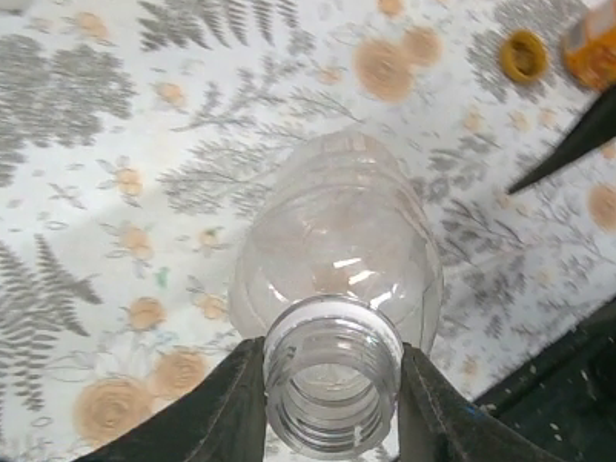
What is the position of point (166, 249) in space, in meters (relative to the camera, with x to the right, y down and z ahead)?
(-0.082, 0.011, 0.356)

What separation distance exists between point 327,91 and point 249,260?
0.889 feet

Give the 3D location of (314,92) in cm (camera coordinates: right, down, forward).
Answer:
(0.5, -9.2, 41.5)

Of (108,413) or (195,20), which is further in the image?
(195,20)

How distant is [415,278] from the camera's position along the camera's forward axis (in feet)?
0.518

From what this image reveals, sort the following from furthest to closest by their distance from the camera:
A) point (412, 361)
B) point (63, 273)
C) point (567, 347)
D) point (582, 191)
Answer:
point (582, 191) → point (567, 347) → point (63, 273) → point (412, 361)

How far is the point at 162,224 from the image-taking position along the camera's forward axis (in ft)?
1.178

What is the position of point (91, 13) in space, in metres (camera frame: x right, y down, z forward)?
(-0.127, -0.128, 0.374)

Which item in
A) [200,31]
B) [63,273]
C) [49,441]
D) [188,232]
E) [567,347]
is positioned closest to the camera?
[49,441]

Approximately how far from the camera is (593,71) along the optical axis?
487mm

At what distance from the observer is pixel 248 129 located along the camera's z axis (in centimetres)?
39.2

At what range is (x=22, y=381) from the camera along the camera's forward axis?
0.315 metres

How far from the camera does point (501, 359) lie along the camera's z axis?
0.420 m

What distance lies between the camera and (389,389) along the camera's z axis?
127 millimetres

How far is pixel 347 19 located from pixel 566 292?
261 mm

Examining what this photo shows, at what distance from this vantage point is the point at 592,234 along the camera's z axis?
0.477m

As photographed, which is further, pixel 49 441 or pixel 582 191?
pixel 582 191

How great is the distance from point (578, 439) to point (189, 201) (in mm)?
332

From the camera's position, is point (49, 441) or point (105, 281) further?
point (105, 281)

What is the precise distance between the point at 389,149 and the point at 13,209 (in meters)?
0.239

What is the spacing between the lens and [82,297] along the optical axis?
13.16 inches

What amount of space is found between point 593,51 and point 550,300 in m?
0.201

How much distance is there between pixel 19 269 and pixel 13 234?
1.9 cm
